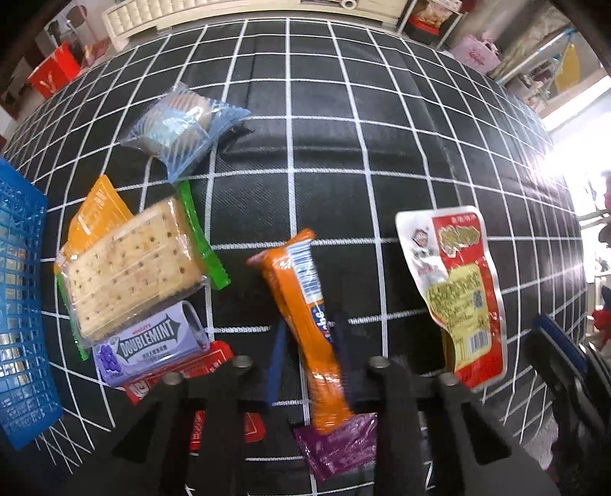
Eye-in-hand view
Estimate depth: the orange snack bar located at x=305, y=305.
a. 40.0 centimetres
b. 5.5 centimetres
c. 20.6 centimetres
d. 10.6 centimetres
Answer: d
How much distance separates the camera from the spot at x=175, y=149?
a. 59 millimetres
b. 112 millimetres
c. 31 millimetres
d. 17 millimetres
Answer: b
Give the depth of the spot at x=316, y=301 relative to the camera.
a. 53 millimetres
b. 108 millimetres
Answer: b
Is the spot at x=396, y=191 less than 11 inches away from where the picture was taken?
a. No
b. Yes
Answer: b
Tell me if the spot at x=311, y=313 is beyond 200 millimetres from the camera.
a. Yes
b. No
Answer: b
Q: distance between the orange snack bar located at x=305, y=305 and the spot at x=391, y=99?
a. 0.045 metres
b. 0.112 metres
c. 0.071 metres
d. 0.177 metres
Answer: d
